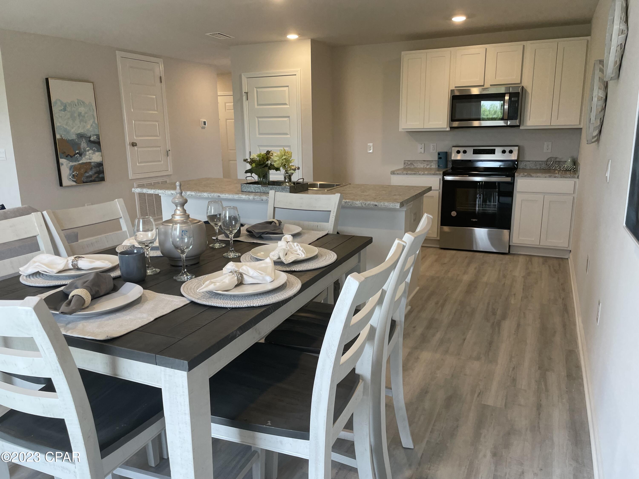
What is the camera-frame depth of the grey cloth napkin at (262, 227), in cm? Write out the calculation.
Edge pixels: (245, 229), (283, 231)
Real size parallel to the image plane ≈ 18.7 cm
Apparent size = √((283 − 245)² + (231 − 229)²) = 38 px
Focal length ≈ 480 px
Depth = focal length × real size / apparent size = 480 × 18.7 / 38 = 236.2 cm
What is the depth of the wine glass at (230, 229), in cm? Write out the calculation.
Edge pixels: (230, 206), (230, 258)
Real size parallel to the image plane ≈ 21.9 cm
Apparent size = 258 − 206 = 52 px
Depth = focal length × real size / apparent size = 480 × 21.9 / 52 = 202.2 cm
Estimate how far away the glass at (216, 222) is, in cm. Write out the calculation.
Edge pixels: (214, 200), (216, 248)
Real size parallel to the image plane ≈ 21.1 cm
Apparent size = √((216 − 214)² + (248 − 200)²) = 48 px
Depth = focal length × real size / apparent size = 480 × 21.1 / 48 = 211.0 cm
